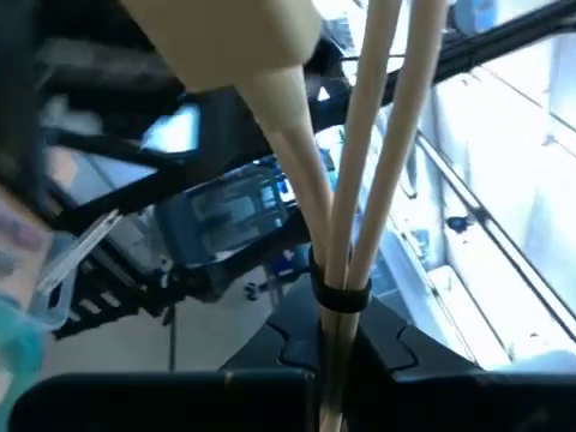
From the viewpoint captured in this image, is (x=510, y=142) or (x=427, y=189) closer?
(x=510, y=142)

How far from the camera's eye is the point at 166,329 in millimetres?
2609

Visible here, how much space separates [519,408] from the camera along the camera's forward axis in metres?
0.036

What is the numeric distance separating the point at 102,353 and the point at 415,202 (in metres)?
4.262

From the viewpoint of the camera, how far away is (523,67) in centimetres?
313.1

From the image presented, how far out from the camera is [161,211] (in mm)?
2246

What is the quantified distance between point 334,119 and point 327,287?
20.45 inches

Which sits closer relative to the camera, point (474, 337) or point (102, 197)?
point (102, 197)

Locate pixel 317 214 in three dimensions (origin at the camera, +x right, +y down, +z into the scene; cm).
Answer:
(0.5, 0.0, 7.1)

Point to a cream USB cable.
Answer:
[311, 143]

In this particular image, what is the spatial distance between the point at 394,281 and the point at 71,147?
16.846 feet

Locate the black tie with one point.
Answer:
(341, 299)

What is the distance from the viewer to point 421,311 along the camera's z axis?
5.102 metres

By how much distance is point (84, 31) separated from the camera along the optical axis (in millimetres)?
150

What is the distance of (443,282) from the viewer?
496.2cm

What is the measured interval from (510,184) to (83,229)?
414.3cm

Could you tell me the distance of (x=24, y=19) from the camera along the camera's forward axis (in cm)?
12.1

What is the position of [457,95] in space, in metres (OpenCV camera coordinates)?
(1.862, -1.322, 4.261)
